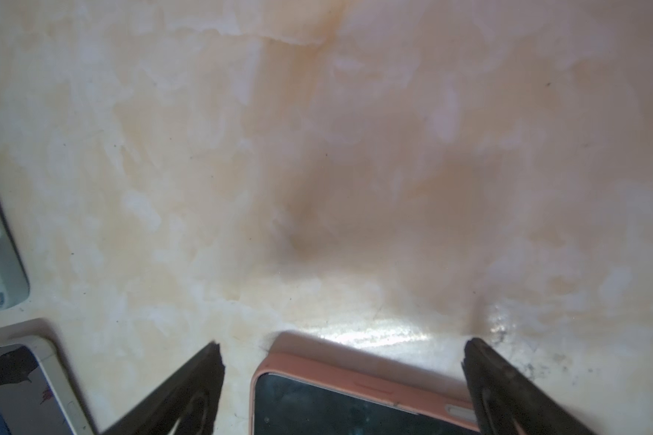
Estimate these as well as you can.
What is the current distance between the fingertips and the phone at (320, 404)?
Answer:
Approx. 0.038 metres
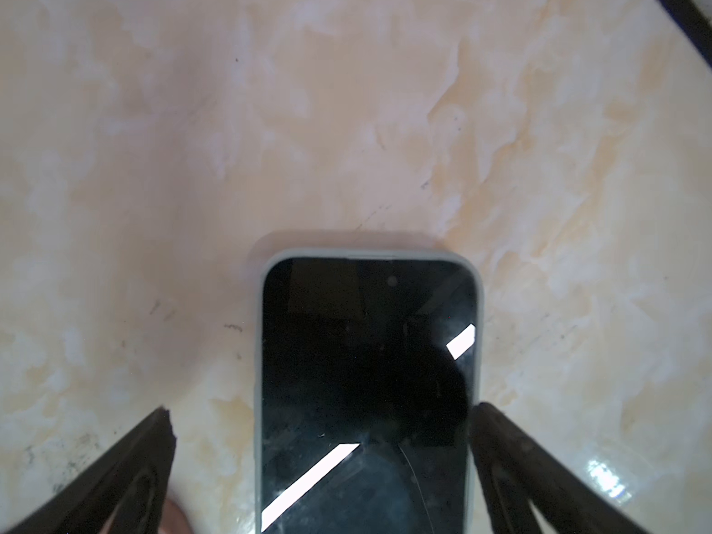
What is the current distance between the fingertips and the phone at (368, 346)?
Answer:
Approx. 0.028 metres
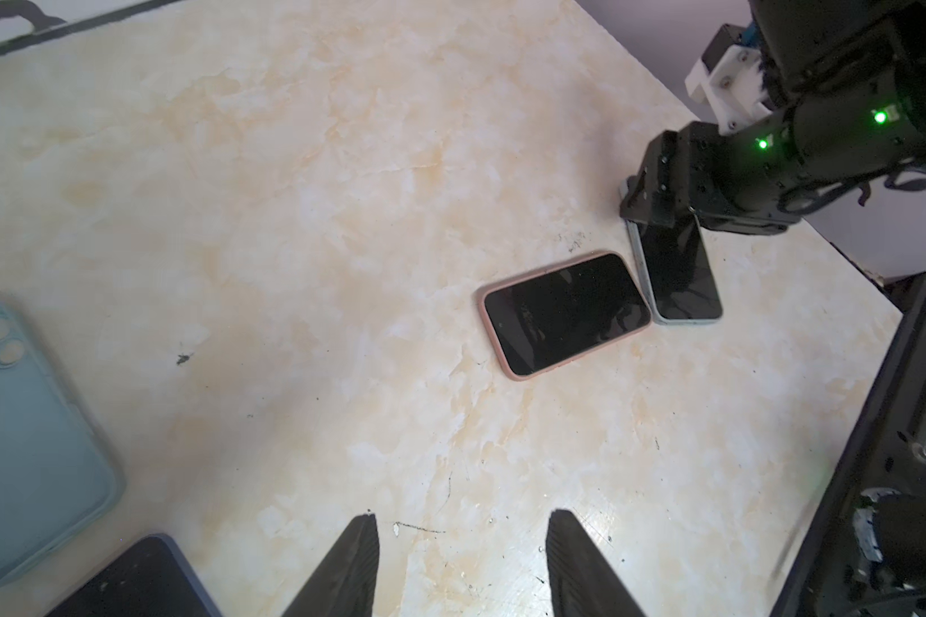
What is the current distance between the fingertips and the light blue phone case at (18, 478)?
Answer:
Approx. 0.286 metres
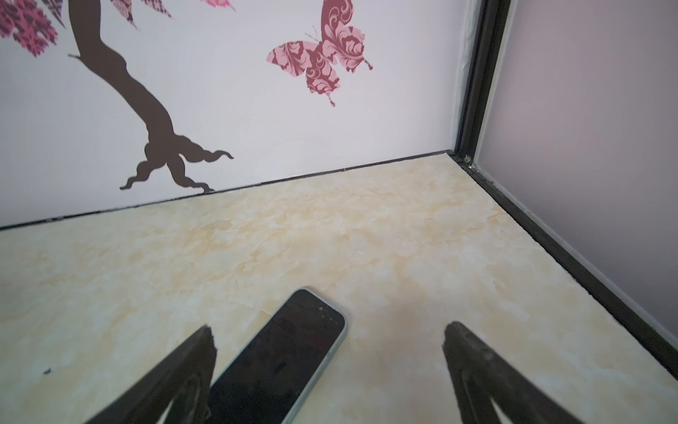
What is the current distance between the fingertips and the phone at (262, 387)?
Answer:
Approx. 0.164 metres
